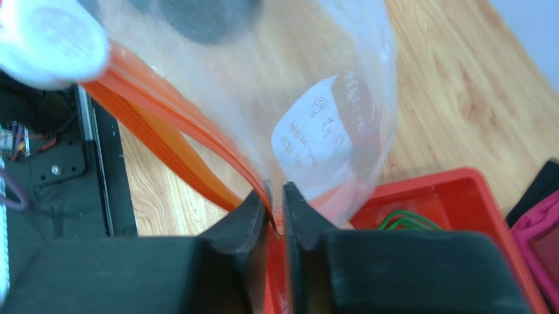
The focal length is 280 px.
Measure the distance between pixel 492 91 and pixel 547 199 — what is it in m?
0.19

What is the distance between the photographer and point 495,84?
47.4cm

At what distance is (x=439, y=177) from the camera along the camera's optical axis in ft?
1.10

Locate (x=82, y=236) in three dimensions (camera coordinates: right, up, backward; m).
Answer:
(-0.256, -0.107, -0.369)

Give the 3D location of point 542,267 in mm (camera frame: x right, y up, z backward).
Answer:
(324, -136, -340)

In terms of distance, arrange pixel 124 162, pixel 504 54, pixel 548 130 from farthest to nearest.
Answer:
pixel 504 54 → pixel 548 130 → pixel 124 162

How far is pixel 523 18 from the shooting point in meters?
0.49

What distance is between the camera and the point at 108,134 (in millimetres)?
432

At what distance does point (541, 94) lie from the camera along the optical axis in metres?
0.47

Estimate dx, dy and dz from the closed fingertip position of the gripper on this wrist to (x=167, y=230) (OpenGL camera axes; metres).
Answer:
(-0.145, -0.083, -0.229)

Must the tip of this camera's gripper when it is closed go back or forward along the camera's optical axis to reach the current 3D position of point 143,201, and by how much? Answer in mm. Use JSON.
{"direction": "forward", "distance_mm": 240}

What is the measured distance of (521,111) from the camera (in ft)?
1.50

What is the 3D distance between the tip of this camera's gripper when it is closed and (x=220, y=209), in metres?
0.26

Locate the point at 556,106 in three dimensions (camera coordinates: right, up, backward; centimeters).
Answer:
(46.6, 8.3, -46.4)

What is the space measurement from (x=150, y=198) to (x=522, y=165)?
557 millimetres

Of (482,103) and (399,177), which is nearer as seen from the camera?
(399,177)

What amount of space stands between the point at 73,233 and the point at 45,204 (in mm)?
57

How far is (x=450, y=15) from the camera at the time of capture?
519mm

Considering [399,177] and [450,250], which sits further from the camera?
[399,177]

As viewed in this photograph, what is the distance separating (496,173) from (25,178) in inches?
26.88

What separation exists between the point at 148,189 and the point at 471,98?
52.7cm

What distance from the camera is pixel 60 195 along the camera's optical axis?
38.2 cm

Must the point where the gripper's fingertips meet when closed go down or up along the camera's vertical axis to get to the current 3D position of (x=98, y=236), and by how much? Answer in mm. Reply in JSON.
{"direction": "down", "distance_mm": 90}

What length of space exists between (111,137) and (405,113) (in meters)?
0.46

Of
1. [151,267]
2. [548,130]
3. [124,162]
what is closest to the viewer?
[151,267]

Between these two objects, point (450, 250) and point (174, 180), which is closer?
point (450, 250)

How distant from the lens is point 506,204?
0.41 metres
